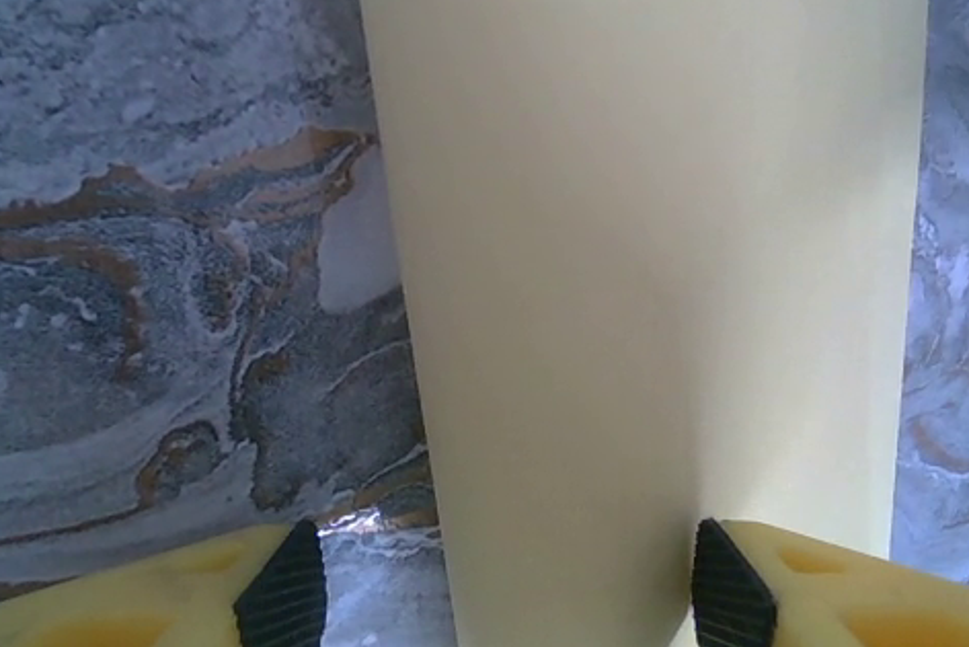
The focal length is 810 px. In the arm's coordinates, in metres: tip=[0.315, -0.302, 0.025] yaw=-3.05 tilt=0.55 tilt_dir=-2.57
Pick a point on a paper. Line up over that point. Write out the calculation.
Paper: pixel (651, 179)
Going straight down, the gripper lands at: (475, 532)
Offset right in the picture ≈ 0.017 m
Offset up in the picture ≈ 0.044 m
Picture right, in the arm's axes = (cos(yaw), sin(yaw)) = (cos(-3.05), sin(-3.05)) = (-0.996, -0.091)
Picture up, in the arm's axes = (-sin(yaw), cos(yaw)) = (0.091, -0.996)
Move = offset right × picture right + offset up × picture up = 0.017 × (-0.996, -0.091) + 0.044 × (0.091, -0.996) = (-0.013, -0.045) m
Goal = tip + move = (0.315, -0.302) + (-0.013, -0.045) = (0.302, -0.347) m
Distance to move = √((-0.013)² + (-0.045)²) = 0.047 m
Already lined up (within 0.02 m)? 0.047 ≥ 0.02, so no
